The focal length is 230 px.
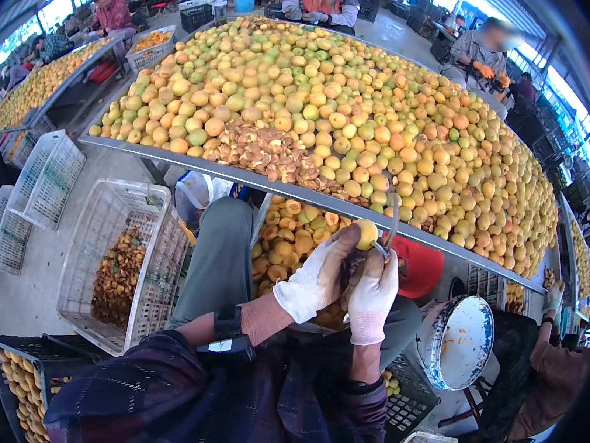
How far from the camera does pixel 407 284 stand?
84.4 centimetres

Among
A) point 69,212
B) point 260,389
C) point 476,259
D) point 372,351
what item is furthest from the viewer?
point 69,212

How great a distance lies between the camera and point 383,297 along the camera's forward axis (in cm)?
25.1

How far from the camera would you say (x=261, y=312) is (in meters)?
0.272

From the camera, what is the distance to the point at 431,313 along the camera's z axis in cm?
60.1

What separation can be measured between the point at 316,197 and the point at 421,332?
544mm

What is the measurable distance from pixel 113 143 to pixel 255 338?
596 millimetres

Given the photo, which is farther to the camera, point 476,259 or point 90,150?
point 90,150

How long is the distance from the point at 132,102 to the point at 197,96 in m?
0.210

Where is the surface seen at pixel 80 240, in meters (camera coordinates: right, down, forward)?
(-0.752, 0.066, 0.527)

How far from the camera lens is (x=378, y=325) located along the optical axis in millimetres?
255

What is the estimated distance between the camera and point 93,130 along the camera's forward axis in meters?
0.446

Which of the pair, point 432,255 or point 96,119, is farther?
point 432,255

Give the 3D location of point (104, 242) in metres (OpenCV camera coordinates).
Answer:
(-0.749, 0.080, 0.656)

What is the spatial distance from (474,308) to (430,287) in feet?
0.842

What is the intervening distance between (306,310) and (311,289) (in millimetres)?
29

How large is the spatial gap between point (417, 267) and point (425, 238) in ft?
1.722

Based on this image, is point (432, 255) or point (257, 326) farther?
point (432, 255)

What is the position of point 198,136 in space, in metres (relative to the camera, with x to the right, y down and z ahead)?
(-0.220, -0.197, 0.462)

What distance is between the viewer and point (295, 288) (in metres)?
0.274

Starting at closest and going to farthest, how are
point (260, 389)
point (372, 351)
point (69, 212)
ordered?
point (260, 389) → point (372, 351) → point (69, 212)

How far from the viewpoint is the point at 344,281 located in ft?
1.042

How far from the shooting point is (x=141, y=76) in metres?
0.491
